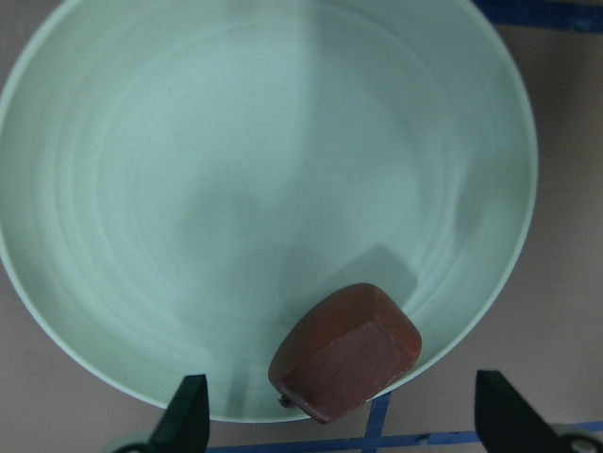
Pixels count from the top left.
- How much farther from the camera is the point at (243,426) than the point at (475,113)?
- approximately 91 millimetres
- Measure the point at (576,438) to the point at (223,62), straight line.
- approximately 156 millimetres
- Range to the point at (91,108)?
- approximately 159 millimetres
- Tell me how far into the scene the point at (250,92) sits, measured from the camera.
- approximately 169 millimetres
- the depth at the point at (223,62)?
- approximately 162 millimetres
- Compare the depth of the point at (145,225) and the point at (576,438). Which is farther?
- the point at (145,225)
